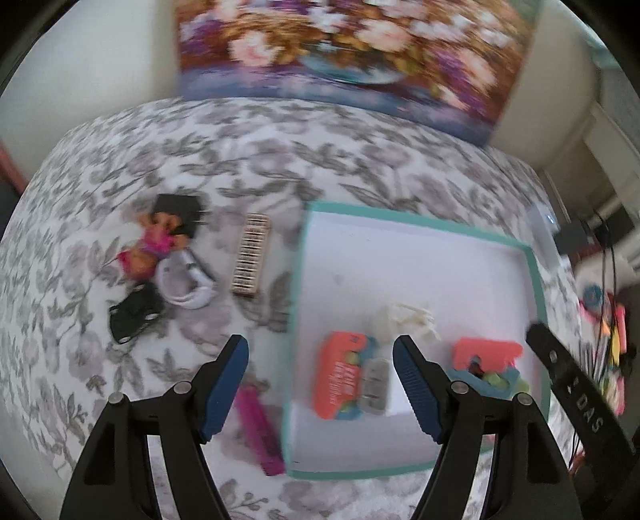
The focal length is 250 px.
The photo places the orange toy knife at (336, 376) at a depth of 16.9 cm.
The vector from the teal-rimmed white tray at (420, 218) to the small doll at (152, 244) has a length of 25.1 cm.
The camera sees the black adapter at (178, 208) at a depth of 21.0 cm.
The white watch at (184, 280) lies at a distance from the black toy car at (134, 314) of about 6.1 cm.
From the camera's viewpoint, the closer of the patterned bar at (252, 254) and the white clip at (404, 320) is the white clip.
